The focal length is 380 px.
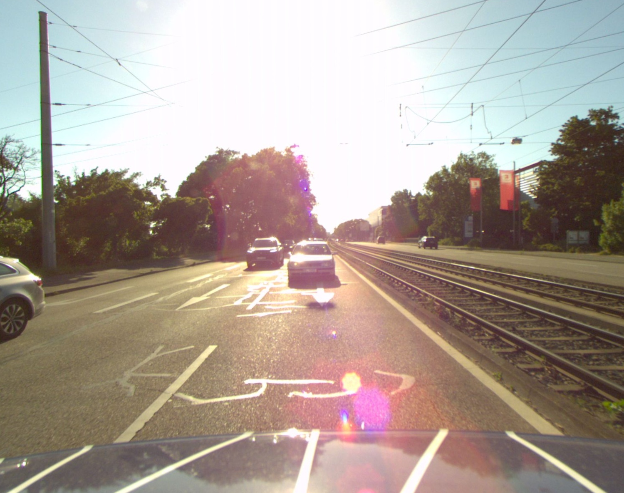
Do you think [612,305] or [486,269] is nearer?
[612,305]

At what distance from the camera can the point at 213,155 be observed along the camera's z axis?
61375 mm

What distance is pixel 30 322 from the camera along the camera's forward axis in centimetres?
679

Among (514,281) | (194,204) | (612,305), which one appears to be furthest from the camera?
(194,204)

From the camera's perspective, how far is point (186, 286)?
14.2 meters

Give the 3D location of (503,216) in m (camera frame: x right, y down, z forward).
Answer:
(29.73, -4.69, 58.51)

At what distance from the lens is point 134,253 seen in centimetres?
2872

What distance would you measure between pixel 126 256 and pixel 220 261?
279 inches

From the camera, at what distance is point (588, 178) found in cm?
3554

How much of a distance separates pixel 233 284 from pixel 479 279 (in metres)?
9.01

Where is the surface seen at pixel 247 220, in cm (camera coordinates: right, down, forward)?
(-868, -351, 5111)

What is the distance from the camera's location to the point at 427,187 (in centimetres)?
6044

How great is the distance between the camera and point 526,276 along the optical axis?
48.4ft

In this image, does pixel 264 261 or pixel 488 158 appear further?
pixel 488 158

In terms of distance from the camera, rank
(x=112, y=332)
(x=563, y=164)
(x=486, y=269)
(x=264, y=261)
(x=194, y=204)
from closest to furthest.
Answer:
(x=112, y=332) → (x=486, y=269) → (x=264, y=261) → (x=194, y=204) → (x=563, y=164)

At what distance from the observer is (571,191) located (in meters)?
37.8

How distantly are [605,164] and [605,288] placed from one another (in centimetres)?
3180

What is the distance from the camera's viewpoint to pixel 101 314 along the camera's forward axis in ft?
29.9

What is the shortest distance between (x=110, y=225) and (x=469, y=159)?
56925mm

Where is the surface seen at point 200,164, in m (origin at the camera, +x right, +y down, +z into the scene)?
(-21.28, -15.54, 72.30)

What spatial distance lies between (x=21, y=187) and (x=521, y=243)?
42.6m

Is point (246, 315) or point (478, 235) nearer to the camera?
point (246, 315)

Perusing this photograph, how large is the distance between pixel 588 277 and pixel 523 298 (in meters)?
7.35
